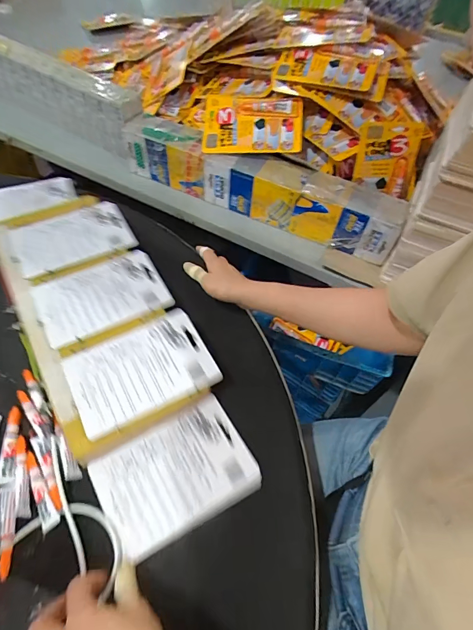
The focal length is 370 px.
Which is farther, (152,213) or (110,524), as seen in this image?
(152,213)

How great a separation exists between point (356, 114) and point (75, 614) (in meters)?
0.772

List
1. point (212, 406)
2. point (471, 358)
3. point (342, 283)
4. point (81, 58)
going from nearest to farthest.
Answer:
1. point (471, 358)
2. point (212, 406)
3. point (342, 283)
4. point (81, 58)

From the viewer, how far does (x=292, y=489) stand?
453mm

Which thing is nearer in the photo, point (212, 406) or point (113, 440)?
point (113, 440)

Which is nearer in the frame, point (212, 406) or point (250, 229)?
point (212, 406)

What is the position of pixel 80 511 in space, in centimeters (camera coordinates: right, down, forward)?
(-16.3, 20.6, 38.7)

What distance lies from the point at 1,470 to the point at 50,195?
505 millimetres

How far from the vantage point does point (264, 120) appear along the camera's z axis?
0.652 m

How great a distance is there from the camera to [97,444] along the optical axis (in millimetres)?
403

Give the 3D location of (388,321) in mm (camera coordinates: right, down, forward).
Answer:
(177, 7, 428)

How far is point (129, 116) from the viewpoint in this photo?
2.271 ft

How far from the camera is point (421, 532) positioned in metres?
0.224

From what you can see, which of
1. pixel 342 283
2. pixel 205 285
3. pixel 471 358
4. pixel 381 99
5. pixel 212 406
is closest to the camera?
pixel 471 358

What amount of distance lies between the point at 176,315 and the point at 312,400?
778 mm

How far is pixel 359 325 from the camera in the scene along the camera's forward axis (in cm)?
44.5

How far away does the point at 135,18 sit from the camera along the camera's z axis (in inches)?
54.70

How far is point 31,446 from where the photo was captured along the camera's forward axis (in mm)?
422

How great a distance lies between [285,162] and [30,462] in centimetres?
57.7

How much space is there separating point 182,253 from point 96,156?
1.271 feet

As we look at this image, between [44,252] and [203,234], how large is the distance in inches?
10.88

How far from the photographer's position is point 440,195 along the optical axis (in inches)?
18.90

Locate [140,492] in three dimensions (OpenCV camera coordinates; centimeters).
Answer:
(-10.4, 19.2, 40.0)
